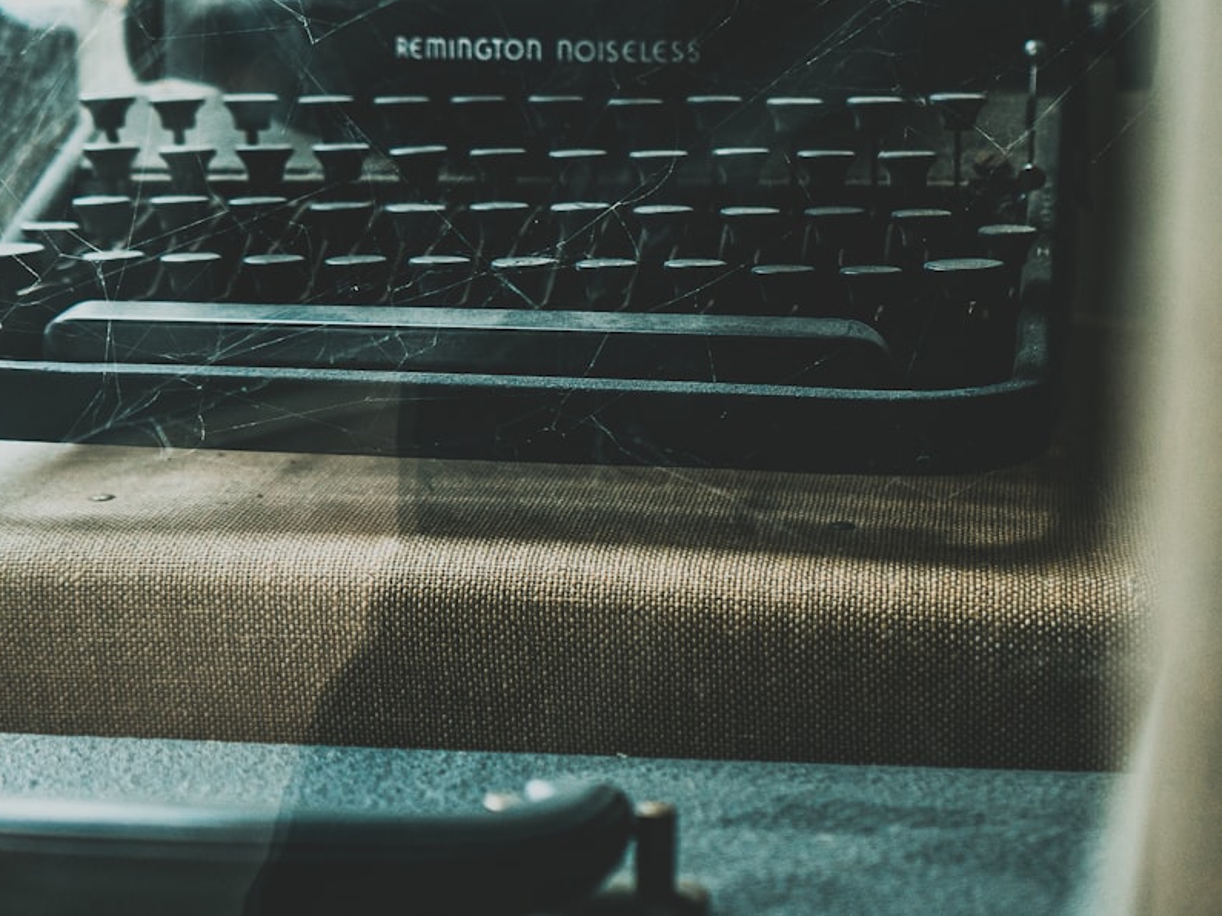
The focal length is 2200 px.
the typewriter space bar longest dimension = 19.3 centimetres
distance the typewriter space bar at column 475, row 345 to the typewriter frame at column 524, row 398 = 1.7 centimetres
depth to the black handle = 38.8 centimetres
